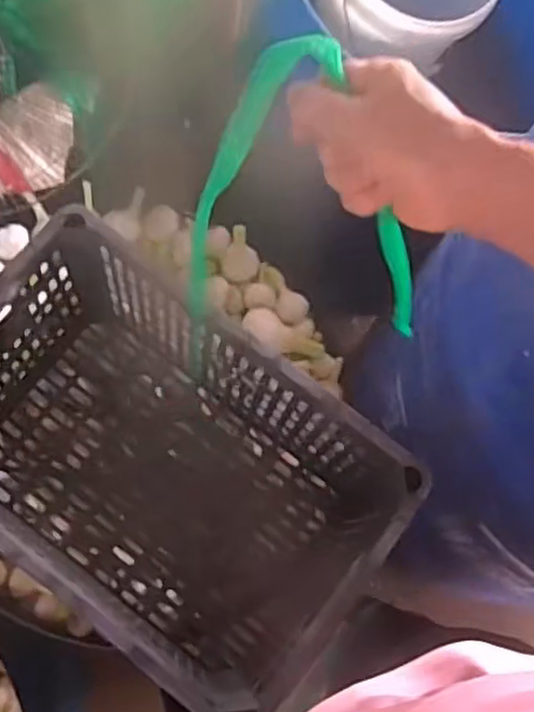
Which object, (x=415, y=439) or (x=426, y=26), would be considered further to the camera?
(x=426, y=26)

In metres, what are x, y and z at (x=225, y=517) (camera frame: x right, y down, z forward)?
(-0.052, 0.202, 0.824)

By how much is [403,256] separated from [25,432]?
53.3 centimetres

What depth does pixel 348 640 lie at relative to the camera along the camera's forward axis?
2.346 ft

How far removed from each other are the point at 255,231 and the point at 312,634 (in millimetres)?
638

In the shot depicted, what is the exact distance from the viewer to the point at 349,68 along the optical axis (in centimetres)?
41.2

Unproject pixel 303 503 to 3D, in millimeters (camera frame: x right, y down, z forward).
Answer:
(45, 185, 831)

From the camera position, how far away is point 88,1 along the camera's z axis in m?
0.82

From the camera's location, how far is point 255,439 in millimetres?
865

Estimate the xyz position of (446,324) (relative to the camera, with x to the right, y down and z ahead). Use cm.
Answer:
(17.8, -2.8, 71.2)

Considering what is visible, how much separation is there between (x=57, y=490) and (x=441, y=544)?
0.50m

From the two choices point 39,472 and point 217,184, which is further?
point 39,472

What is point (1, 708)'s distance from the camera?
80.8cm

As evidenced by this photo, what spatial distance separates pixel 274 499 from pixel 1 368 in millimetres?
354

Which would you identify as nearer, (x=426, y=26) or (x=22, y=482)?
(x=22, y=482)

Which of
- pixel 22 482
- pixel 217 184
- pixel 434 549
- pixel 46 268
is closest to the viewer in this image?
pixel 217 184

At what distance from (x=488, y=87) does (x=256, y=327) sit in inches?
21.88

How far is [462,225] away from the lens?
395 millimetres

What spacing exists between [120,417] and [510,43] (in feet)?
2.56

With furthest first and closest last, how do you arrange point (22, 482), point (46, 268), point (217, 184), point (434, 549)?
point (434, 549)
point (22, 482)
point (46, 268)
point (217, 184)

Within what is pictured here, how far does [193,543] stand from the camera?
82.5cm

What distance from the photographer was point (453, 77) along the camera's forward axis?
3.744 feet

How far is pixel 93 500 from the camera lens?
2.612 feet
